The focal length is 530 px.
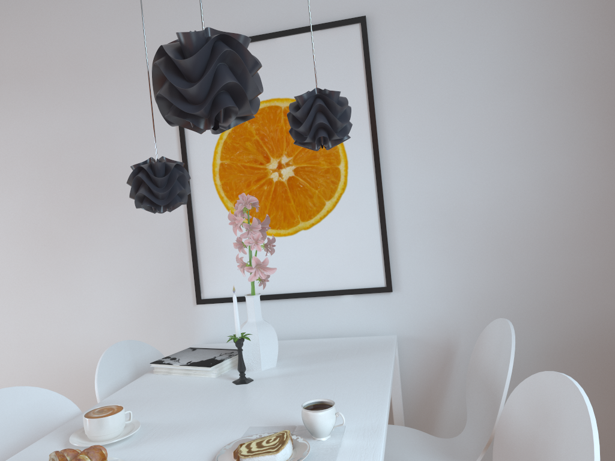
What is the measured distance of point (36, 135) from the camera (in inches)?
93.0

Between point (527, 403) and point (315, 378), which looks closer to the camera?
point (527, 403)

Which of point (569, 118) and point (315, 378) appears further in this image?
point (569, 118)

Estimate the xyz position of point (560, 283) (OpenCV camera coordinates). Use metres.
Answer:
(0.96, 0.21, 1.90)

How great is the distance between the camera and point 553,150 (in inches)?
74.7

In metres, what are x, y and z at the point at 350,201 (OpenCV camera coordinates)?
(0.23, -0.09, 2.05)

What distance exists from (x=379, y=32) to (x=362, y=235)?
78cm

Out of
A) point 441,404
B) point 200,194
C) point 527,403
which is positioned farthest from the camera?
point 200,194

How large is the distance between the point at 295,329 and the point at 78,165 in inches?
46.3

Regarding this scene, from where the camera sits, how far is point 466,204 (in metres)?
1.97

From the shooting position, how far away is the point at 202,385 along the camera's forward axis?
5.27 ft

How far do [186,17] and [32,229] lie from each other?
1.15 metres

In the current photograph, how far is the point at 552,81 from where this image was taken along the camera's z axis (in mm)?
1890

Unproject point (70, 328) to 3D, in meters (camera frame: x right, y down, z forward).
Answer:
(-0.98, 0.46, 2.35)

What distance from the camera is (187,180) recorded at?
1492 millimetres

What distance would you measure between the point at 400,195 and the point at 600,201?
0.69m

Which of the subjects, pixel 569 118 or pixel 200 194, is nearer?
pixel 569 118

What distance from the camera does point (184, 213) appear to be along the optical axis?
2219 mm

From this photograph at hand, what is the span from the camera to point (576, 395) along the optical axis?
1.03 meters

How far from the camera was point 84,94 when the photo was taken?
7.56 ft

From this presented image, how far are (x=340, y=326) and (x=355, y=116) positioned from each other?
0.82 metres

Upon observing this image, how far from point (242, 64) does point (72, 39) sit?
1307 mm

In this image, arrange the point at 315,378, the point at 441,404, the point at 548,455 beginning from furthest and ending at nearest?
1. the point at 441,404
2. the point at 315,378
3. the point at 548,455
